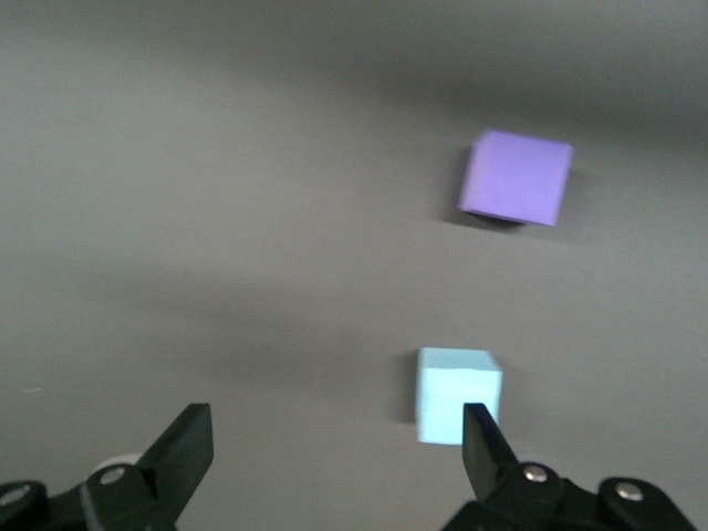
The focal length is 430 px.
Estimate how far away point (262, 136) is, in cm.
39.5
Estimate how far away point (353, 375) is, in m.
0.409
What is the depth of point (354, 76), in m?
0.384
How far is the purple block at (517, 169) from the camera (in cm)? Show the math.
Physical size ≈ 6.2 cm
Endpoints: (508, 218), (523, 137)
Size in pixels = √((523 - 508)² + (218 - 137)²) = 82 px
Depth = focal length · physical size / size in pixels = 430 · 6.2 / 82 = 32.5 cm
